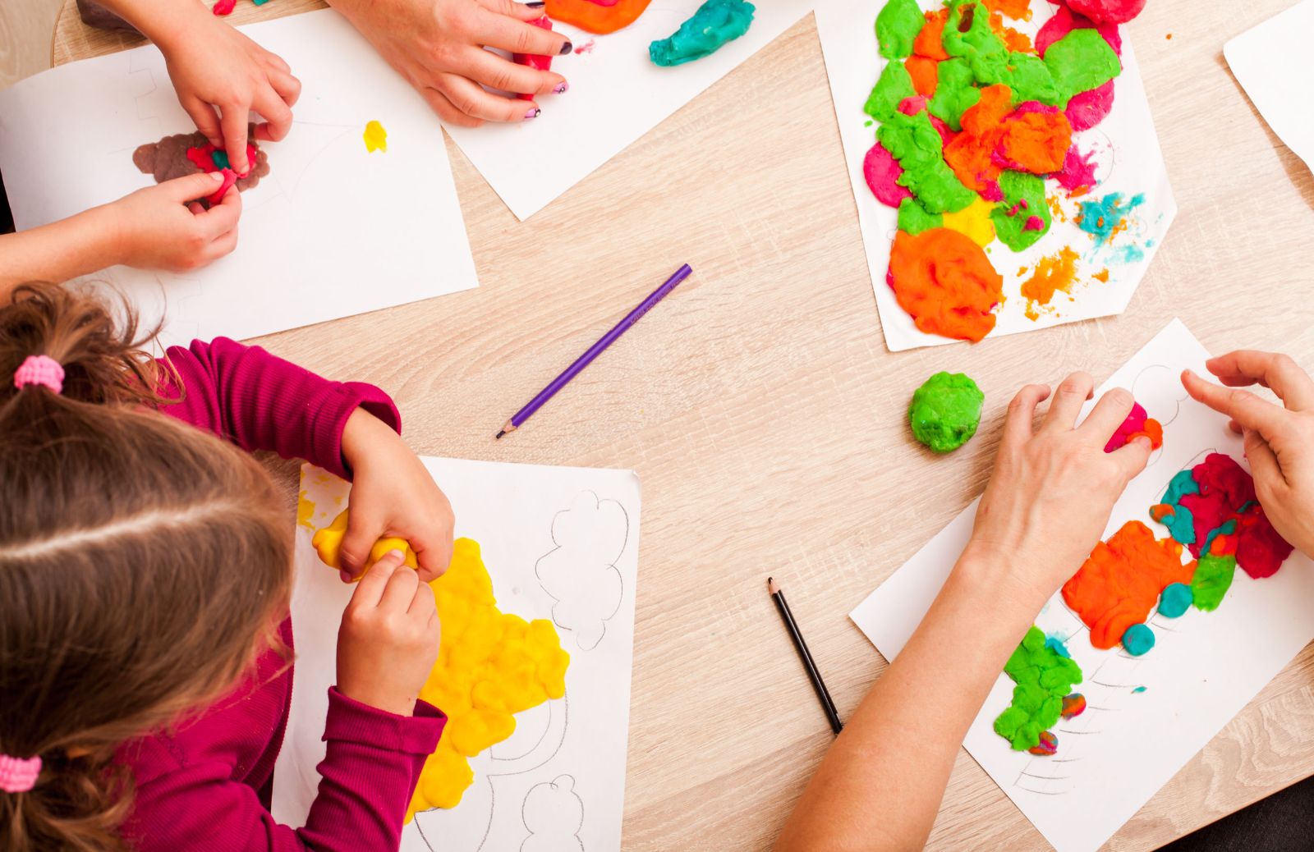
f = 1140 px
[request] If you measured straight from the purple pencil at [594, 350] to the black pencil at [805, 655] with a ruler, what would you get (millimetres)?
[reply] It's about 245 millimetres.
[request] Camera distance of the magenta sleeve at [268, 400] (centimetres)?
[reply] Maybe 72.4 centimetres.
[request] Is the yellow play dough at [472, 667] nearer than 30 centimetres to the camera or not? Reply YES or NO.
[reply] NO
